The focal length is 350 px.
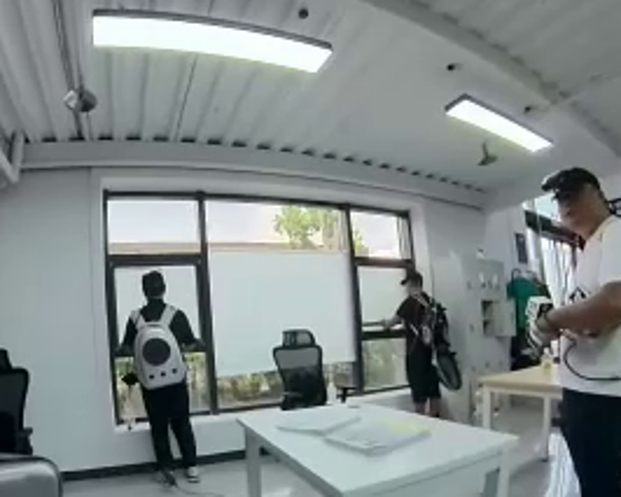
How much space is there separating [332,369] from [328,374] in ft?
0.25

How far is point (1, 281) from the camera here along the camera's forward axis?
217.3cm

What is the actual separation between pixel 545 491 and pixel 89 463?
3387mm

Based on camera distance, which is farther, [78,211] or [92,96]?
[78,211]

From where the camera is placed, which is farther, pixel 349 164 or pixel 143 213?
pixel 349 164

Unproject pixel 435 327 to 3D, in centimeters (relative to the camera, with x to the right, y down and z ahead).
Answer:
(126.7, 74.2, 349.1)

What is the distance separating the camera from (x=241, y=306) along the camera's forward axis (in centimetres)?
333.1

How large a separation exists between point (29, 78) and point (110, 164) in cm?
100.4

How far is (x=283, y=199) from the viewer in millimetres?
3901

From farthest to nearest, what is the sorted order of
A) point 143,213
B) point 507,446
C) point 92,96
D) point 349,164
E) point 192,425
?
point 349,164, point 143,213, point 192,425, point 92,96, point 507,446

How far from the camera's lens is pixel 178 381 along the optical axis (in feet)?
7.55

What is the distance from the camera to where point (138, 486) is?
6.527ft

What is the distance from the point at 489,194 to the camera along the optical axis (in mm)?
4994

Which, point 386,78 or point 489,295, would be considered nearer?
point 386,78

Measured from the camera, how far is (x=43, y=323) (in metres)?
2.26

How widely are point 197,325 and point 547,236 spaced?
6.30 meters

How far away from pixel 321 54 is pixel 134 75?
1243 mm

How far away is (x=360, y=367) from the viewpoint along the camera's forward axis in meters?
3.75

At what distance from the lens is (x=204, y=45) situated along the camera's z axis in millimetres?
1673

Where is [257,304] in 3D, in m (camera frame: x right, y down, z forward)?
(-0.508, 0.540, 3.425)

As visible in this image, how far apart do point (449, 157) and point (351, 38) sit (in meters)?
2.17

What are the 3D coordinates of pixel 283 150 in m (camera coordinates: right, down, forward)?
(-0.243, -0.965, 3.556)

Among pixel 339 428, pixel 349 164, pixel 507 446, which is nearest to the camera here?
pixel 507 446
